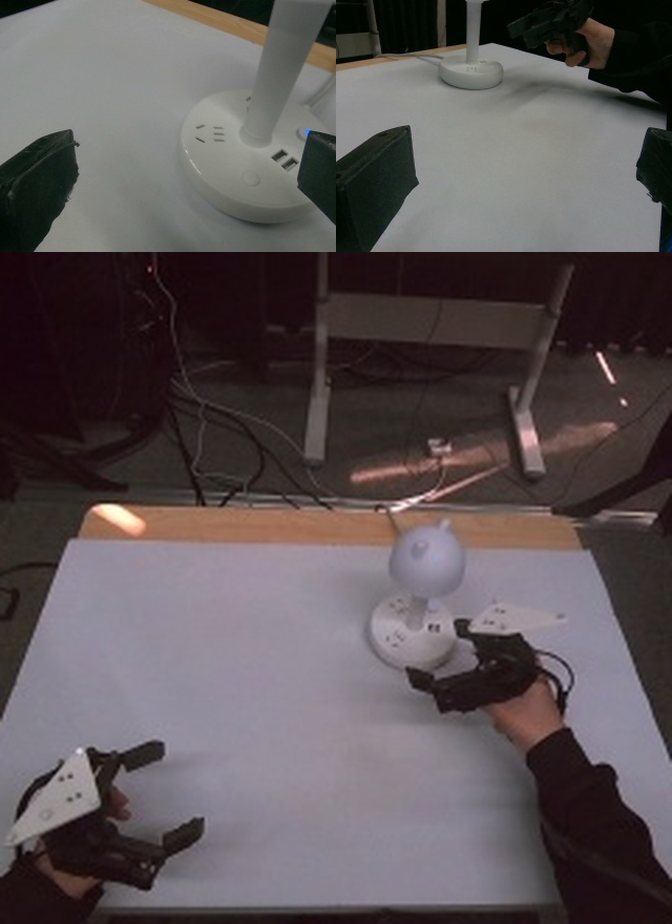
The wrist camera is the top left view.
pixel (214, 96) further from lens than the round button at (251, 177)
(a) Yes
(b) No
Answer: a
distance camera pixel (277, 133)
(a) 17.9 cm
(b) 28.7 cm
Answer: a
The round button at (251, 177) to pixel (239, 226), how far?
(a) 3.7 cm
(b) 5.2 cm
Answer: a
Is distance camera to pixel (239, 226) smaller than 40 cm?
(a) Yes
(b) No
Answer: a
